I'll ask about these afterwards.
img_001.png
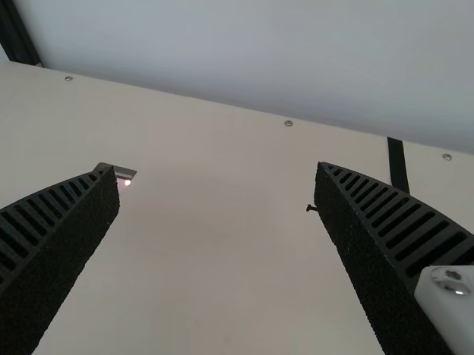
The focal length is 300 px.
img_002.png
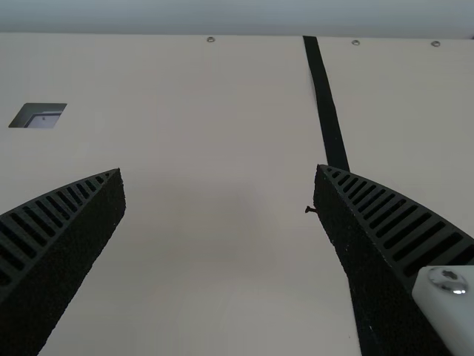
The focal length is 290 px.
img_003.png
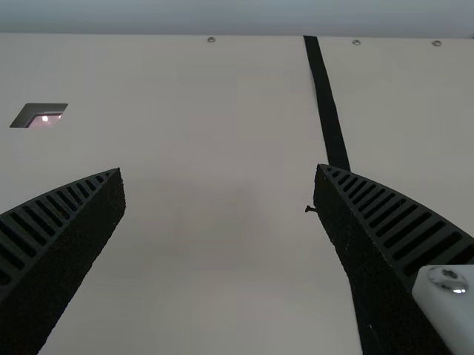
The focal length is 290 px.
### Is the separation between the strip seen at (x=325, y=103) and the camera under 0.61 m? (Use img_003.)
yes

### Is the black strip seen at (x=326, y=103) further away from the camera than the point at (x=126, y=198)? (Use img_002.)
yes

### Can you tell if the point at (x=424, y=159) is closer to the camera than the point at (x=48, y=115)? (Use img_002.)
yes

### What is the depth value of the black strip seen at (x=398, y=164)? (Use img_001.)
Close to 0.457 m.

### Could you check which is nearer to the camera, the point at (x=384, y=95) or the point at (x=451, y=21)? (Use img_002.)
The point at (x=384, y=95) is in front.

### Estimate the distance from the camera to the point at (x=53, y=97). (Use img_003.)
The point at (x=53, y=97) sits about 0.424 m away.

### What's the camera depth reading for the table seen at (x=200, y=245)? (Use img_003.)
It's 0.282 m away.

